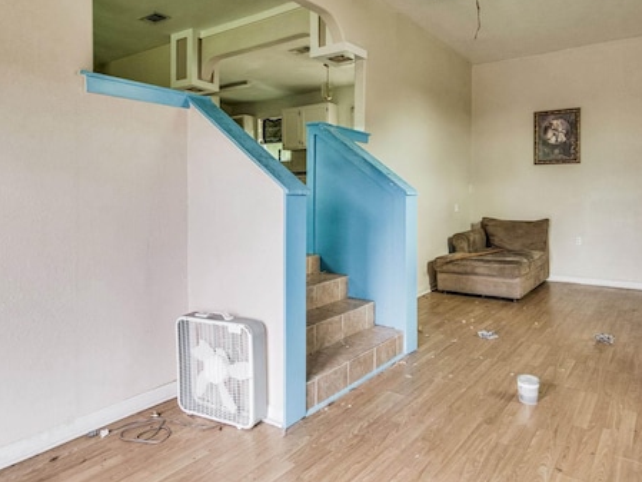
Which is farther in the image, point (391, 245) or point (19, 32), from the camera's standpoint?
point (391, 245)

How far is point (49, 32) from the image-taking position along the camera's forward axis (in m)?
2.04

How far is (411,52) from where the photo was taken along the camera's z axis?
185 inches

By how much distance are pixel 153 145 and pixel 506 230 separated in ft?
15.5

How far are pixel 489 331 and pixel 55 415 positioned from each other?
3.07 meters

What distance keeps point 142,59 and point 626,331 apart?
6322mm

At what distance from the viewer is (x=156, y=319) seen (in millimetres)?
2511

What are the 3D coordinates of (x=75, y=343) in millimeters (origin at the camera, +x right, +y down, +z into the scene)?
(-1143, 477, 2204)

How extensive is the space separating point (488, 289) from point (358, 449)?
3.22 metres

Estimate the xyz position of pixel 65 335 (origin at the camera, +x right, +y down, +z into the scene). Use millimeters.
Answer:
(-1170, 429, 2168)

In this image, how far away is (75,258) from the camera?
7.17 feet

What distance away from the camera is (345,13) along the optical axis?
12.3 ft

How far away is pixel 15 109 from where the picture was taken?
6.45 feet

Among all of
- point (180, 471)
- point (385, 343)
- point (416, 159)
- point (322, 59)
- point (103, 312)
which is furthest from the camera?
point (416, 159)

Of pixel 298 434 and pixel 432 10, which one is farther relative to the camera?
pixel 432 10

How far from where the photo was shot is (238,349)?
2.21m

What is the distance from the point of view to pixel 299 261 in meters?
2.24

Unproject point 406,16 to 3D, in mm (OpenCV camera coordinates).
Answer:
(917, -2381, 4550)

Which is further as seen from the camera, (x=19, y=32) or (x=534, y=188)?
(x=534, y=188)

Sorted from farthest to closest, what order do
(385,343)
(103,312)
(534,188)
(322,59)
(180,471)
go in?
1. (534,188)
2. (322,59)
3. (385,343)
4. (103,312)
5. (180,471)

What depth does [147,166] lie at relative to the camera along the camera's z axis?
2.44m

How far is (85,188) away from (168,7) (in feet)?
10.3

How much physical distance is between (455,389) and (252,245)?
1473 millimetres
